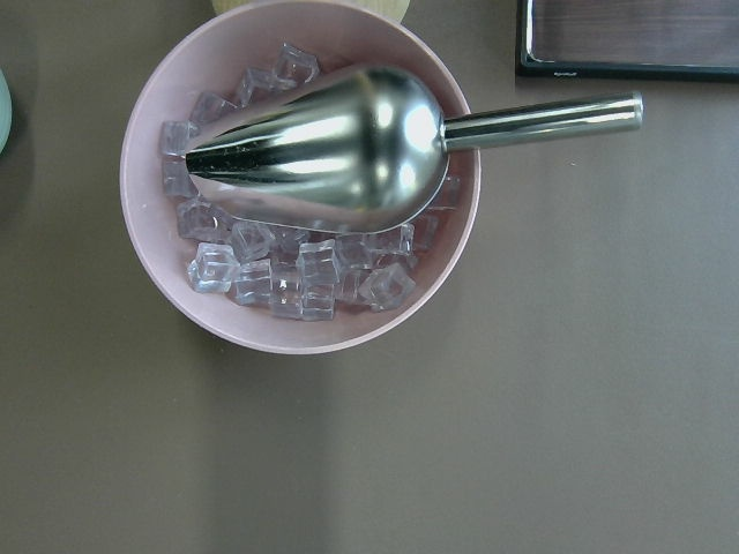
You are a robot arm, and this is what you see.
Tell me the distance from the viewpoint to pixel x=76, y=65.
The z-distance from the camera to pixel x=76, y=65 is 40.2 cm.
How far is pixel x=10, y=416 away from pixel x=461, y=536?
The 3D distance between pixel x=10, y=416 and pixel x=461, y=536 comes to 34.1 cm.
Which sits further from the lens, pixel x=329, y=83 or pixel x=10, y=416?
Of the two, pixel x=10, y=416 and pixel x=329, y=83, the farther is pixel x=10, y=416.
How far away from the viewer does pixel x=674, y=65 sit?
The range from the camera to pixel x=674, y=65 is 37.9 cm.
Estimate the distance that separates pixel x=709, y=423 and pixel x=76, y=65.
The real-world distance between pixel x=709, y=423 and pixel x=76, y=65 is approximately 53.3 cm.
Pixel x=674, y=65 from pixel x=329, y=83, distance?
Pixel x=329, y=83 lies at a distance from pixel x=674, y=65 of about 25.9 cm.
